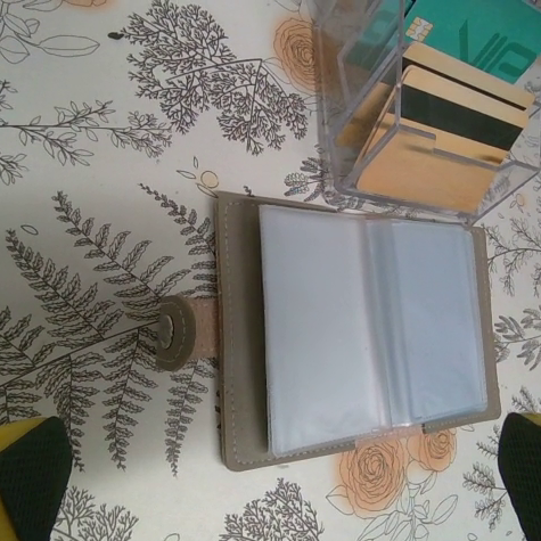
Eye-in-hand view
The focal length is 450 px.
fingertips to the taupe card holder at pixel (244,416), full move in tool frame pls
Left by 13 mm, down by 45 mm and forward by 53 mm.
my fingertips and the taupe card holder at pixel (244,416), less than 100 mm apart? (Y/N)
Y.
